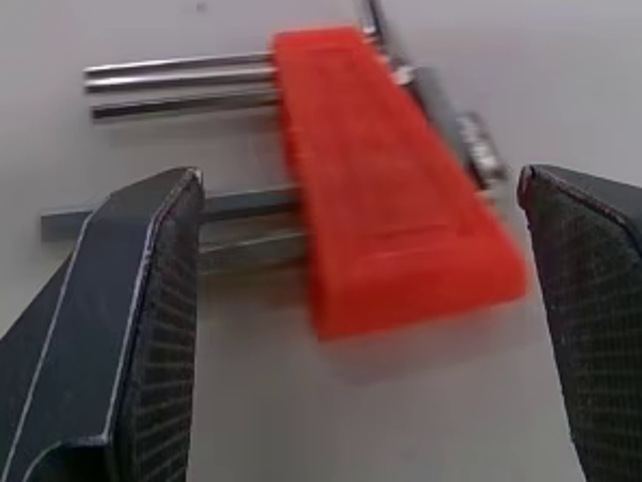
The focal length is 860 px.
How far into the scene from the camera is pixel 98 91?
13.3 centimetres

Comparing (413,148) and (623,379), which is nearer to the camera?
(623,379)

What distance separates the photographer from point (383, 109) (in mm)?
131

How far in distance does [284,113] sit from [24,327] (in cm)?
7.2

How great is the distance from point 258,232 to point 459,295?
0.098 ft

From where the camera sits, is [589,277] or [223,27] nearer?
[589,277]

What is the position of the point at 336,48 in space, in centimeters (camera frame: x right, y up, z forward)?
(0.2, 3.1, 13.8)

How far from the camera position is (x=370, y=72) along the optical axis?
0.446ft

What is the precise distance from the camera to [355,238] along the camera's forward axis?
0.116 meters

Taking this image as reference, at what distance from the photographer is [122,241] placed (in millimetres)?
75

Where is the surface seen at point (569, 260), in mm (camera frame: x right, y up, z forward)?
(25, -2, 91)

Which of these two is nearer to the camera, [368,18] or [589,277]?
[589,277]

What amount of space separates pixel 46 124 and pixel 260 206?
0.036 metres

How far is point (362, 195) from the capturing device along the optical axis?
12.0cm

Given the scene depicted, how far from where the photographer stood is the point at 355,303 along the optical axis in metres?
0.113

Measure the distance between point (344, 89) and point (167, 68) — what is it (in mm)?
30

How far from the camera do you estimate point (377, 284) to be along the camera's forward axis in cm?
11.4

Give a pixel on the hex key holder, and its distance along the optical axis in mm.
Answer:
[383, 184], 122 mm
